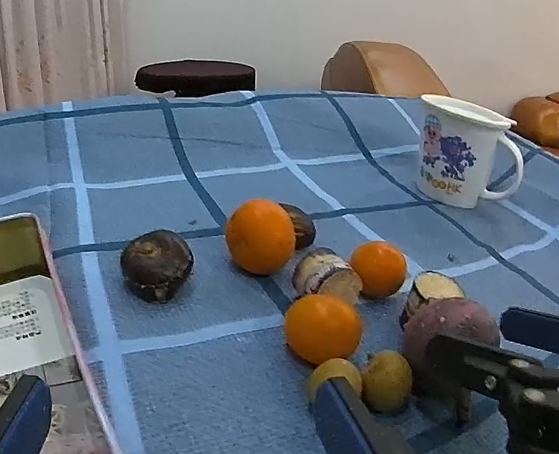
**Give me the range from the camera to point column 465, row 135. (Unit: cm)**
roughly 39.1 centimeters

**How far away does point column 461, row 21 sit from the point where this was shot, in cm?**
roughly 230.3 centimeters

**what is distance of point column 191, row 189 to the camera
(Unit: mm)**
roughly 390 millimeters

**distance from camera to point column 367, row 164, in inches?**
roughly 19.0 inches

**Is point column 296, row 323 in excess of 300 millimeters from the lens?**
no

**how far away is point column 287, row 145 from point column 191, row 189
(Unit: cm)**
roughly 13.6 centimeters

